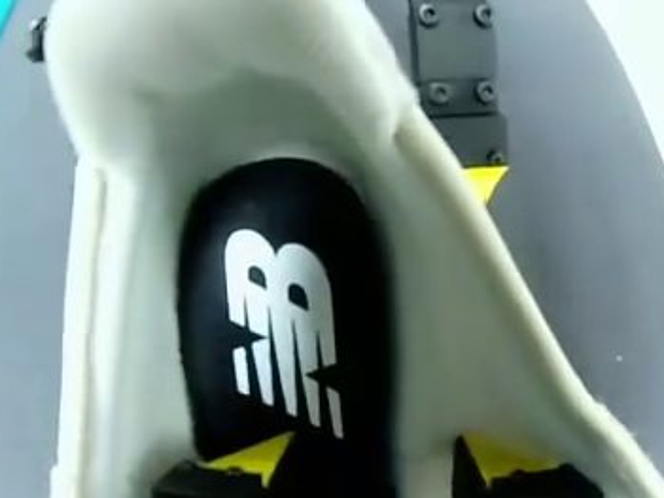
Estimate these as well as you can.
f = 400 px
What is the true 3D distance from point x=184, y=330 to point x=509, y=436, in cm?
8.9 centimetres

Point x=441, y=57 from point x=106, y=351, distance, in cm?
10.0 centimetres

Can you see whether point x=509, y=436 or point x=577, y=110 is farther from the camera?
point x=577, y=110

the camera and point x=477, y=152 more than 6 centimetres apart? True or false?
true

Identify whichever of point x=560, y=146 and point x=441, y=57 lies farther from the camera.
point x=560, y=146

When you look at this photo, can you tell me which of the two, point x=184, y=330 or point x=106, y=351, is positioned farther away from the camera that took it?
point x=184, y=330

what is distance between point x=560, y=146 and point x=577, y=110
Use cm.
2.6 centimetres

